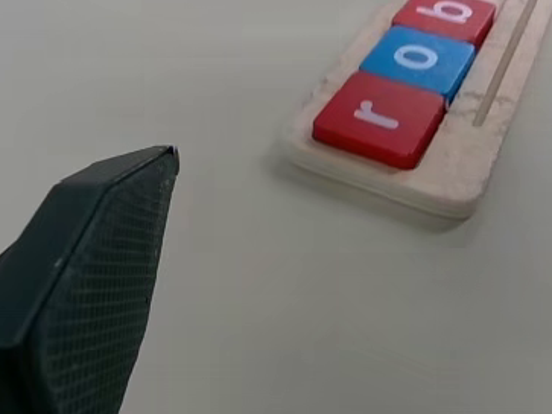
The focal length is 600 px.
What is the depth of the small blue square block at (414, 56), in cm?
21.3
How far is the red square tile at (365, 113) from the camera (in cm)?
18.0
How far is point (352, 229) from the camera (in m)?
0.174
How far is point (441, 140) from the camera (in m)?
0.181
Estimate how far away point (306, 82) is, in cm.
22.1
